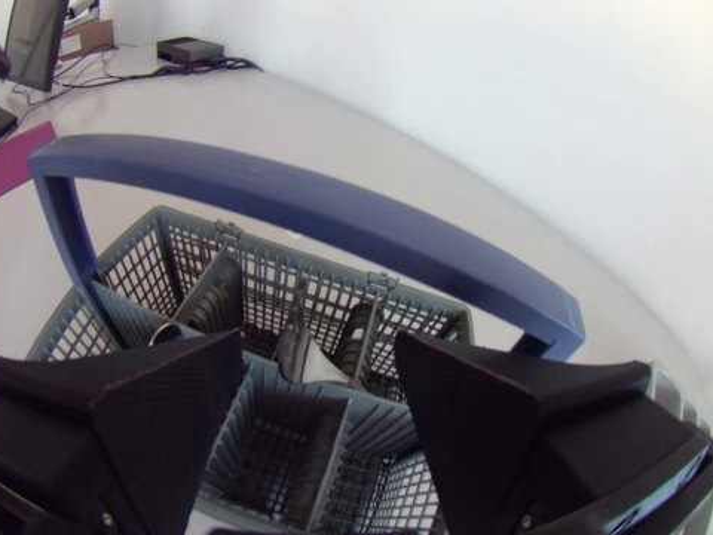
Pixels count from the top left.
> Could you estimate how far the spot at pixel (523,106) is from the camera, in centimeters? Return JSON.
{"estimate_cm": 48.1}
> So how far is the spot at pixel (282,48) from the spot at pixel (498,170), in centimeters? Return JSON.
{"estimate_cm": 59.4}
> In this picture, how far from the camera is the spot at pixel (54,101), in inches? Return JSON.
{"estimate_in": 20.1}
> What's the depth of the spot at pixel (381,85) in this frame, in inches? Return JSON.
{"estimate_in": 24.5}
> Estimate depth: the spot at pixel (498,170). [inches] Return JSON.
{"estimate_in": 22.5}
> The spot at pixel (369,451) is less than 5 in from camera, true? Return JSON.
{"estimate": false}
